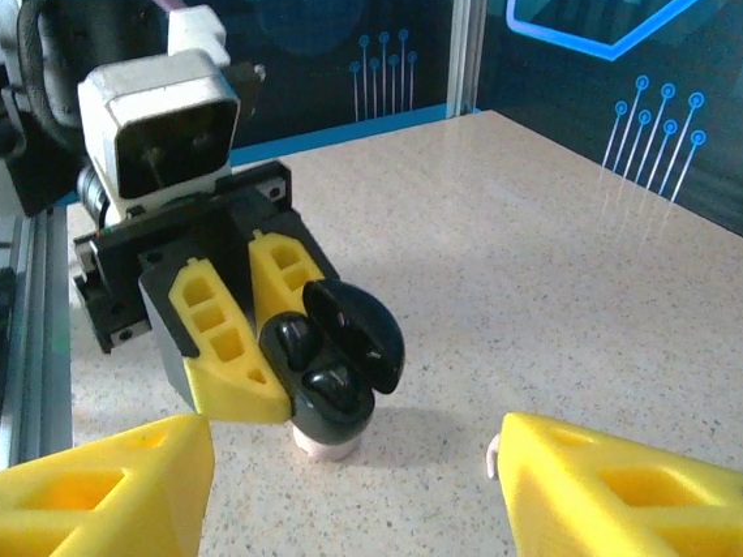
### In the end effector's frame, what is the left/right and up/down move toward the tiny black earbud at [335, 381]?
left by 0.5 cm, then down by 3.7 cm

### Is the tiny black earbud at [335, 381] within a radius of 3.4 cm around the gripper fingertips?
no

